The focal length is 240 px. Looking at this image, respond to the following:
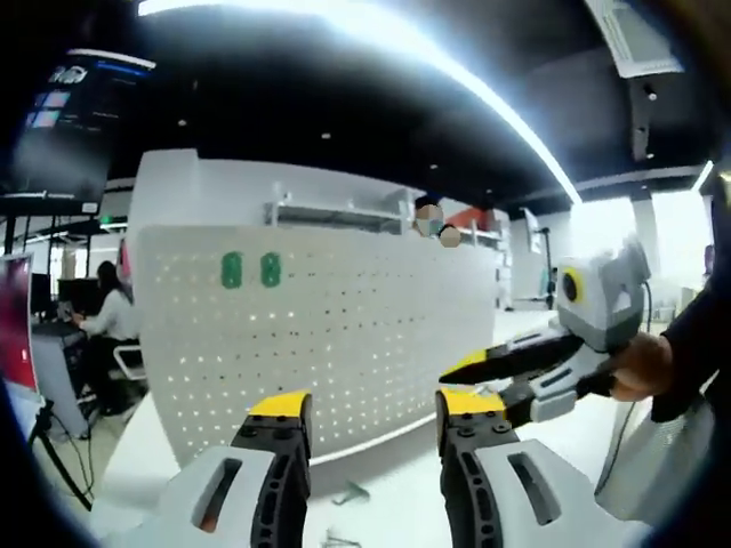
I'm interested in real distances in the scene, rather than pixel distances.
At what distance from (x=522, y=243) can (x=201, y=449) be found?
563.6 centimetres

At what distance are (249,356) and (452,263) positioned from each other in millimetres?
405

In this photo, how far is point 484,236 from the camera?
3.98 m

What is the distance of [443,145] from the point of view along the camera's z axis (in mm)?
2686

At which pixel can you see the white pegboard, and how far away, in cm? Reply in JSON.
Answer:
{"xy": [343, 331], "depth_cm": 34.7}

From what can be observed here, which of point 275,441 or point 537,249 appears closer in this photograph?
point 275,441

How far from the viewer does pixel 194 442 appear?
0.22 meters

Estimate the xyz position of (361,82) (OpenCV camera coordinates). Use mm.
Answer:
(-79, -1798, 1683)

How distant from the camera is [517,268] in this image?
450.1 cm

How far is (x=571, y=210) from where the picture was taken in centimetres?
383.5

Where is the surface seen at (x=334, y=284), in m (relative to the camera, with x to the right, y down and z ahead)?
(-0.051, 0.008, 0.340)

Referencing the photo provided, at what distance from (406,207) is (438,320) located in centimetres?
258.2

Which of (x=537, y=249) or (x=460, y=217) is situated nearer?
(x=537, y=249)

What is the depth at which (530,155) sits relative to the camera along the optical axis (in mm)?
2748

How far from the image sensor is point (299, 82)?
5.175ft

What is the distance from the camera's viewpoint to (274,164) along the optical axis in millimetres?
2614

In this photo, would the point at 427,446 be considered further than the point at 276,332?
Yes

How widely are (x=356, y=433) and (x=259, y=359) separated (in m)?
0.21
